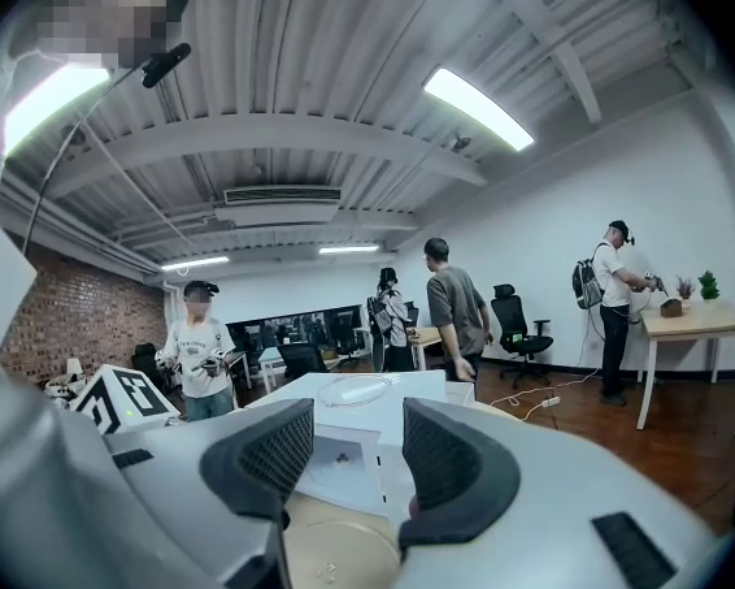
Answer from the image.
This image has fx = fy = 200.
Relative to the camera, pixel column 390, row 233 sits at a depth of 4.70 m.
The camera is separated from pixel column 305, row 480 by 0.36 m.
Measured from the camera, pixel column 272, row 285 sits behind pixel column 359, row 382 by 3.79 m.
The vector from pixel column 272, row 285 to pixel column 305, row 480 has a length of 4.48 m.
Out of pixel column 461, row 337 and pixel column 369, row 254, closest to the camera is pixel column 461, row 337.
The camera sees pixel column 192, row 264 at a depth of 2.71 m.
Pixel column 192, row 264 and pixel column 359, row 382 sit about 3.82 m from each other.
